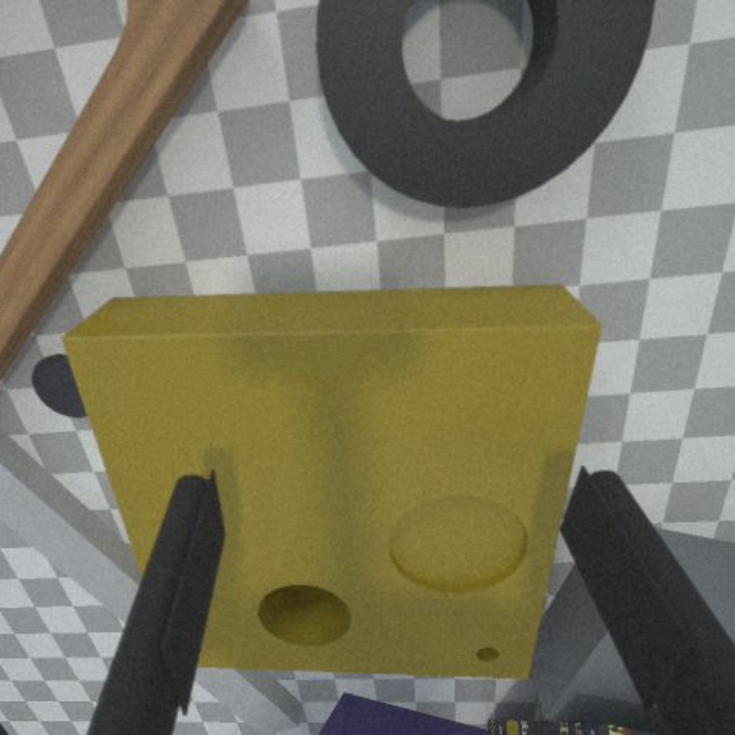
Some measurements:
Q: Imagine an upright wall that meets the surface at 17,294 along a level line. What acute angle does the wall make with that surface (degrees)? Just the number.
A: 90
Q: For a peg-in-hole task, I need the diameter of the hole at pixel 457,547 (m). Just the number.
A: 0.04
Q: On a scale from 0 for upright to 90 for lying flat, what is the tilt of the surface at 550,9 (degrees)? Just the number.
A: 1
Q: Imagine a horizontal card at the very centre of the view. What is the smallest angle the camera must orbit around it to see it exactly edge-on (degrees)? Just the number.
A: 62
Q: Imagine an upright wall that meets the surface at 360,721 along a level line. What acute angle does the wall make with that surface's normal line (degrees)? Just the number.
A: 90
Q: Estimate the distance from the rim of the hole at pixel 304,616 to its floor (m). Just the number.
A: 0.02
